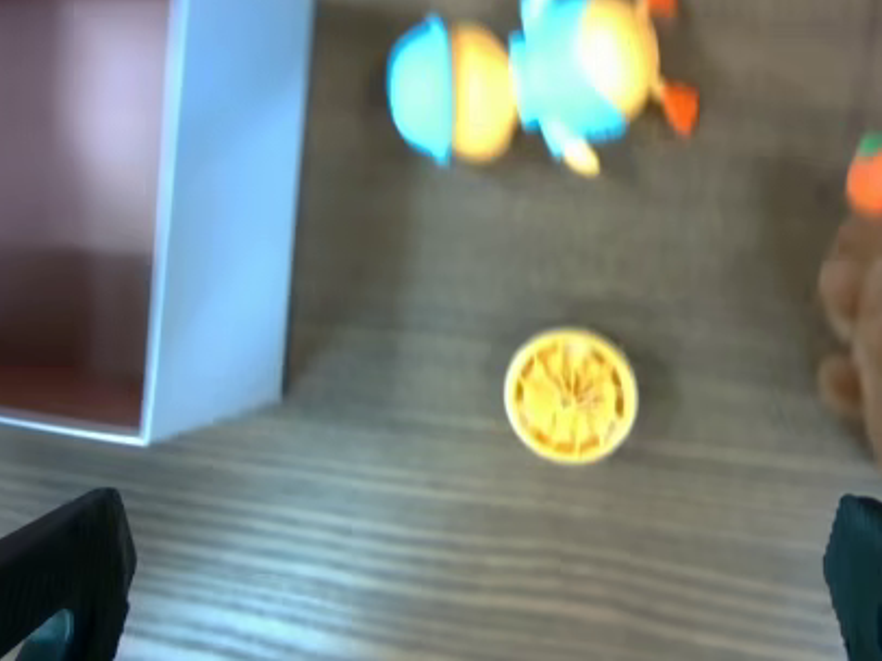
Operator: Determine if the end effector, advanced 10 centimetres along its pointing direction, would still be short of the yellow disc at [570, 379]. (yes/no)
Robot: yes
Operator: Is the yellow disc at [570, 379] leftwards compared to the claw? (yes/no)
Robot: no
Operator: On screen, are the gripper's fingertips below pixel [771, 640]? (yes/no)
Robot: no
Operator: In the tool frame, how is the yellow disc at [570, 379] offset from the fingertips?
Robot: 3.2 centimetres to the right; 8.1 centimetres down; 15.8 centimetres forward
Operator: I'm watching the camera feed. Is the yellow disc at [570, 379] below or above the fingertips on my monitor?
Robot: above
